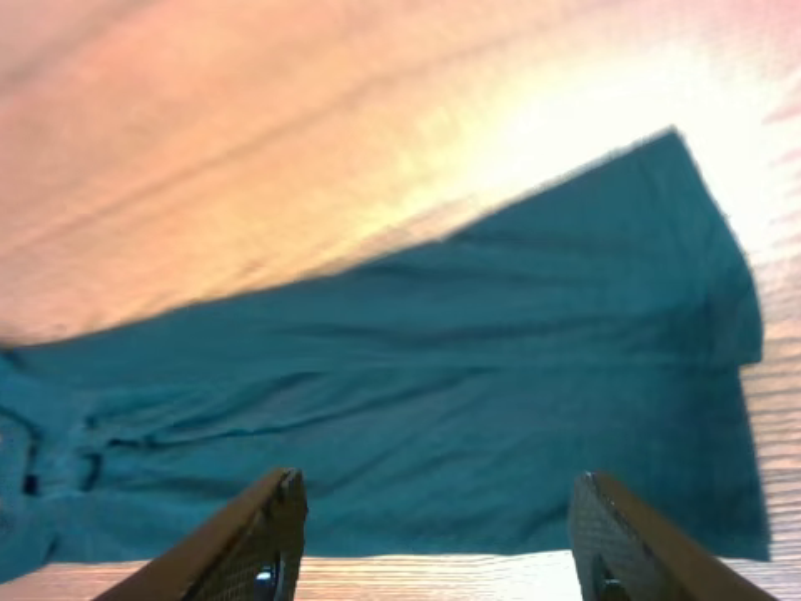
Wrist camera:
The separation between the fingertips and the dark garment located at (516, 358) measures 23.2 cm.
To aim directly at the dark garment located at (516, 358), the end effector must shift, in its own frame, down.
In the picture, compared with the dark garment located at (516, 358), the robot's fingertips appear lower.
